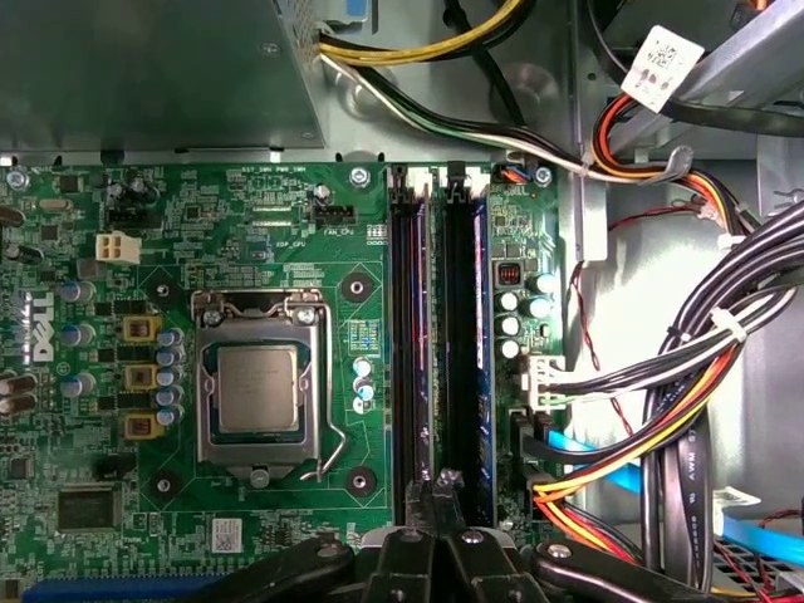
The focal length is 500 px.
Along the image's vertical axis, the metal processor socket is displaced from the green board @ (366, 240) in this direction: down.
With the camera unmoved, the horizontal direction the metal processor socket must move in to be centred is right.
